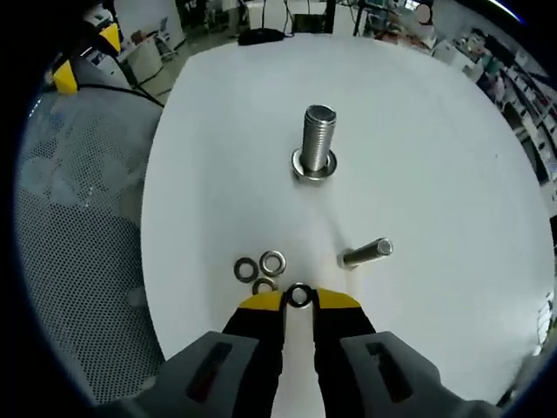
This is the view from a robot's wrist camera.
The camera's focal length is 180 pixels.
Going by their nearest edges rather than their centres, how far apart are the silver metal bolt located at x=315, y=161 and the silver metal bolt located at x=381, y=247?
Approximately 5.5 centimetres
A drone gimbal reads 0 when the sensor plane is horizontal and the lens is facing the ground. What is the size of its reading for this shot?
Approximately 21 degrees
